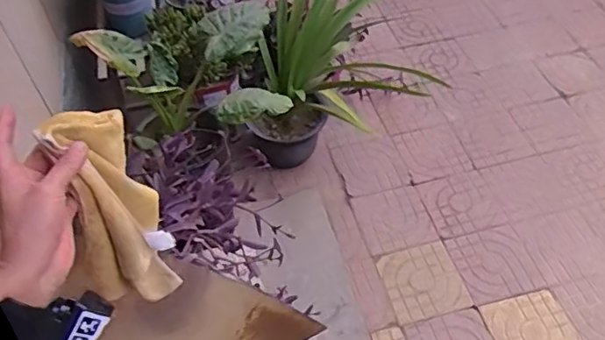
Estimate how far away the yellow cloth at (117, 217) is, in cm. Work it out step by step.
Opposite edges: (80, 111), (117, 300)
Actual span ≈ 19.7 cm
Span in pixels = √((117 − 80)² + (300 − 111)²) = 193 px
Focal length ≈ 560 px
Distance = focal length × actual span / span in pixels = 560 × 19.7 / 193 = 57.2 cm
